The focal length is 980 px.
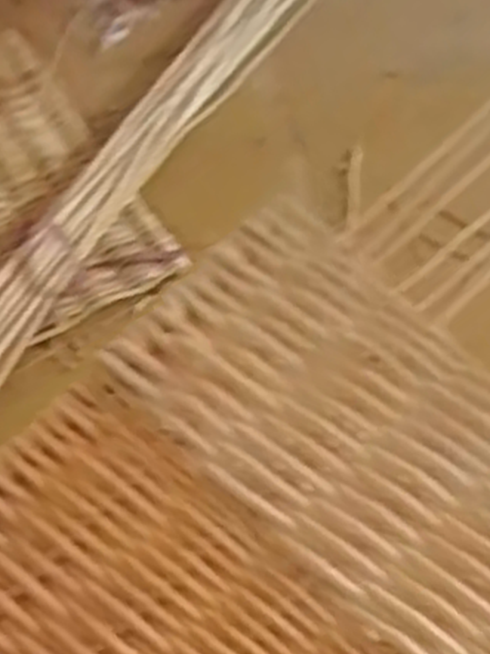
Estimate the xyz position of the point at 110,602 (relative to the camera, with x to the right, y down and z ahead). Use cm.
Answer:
(-7.5, 15.2, 52.8)

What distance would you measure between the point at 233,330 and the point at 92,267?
579 millimetres

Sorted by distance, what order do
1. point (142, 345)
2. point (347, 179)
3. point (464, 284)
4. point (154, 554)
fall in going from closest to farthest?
point (154, 554), point (142, 345), point (464, 284), point (347, 179)

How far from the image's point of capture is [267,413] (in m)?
0.557

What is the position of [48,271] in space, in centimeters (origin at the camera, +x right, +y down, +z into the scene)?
(-21.9, -5.8, 112.5)

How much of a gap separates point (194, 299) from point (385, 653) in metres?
0.238

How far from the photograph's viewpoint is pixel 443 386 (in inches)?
21.28

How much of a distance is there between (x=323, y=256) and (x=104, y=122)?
758mm

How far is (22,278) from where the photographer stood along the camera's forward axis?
1115 mm

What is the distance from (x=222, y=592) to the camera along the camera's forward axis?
1.689 feet

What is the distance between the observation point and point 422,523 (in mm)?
507

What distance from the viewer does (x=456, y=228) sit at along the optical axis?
31.43 inches

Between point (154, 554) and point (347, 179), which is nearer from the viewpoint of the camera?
point (154, 554)

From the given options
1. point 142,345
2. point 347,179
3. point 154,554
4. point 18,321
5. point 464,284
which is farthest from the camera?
point 347,179

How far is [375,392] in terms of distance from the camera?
21.59 inches

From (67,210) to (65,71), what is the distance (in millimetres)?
288

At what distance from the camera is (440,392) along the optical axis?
539 millimetres

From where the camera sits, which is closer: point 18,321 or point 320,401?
point 320,401

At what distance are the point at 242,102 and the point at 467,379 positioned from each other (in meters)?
0.839

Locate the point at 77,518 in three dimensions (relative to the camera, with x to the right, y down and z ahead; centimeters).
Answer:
(-9.5, 10.9, 54.9)

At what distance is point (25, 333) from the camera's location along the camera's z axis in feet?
3.592

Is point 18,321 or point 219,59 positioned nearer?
point 18,321

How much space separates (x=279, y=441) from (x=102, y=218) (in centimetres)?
69.2
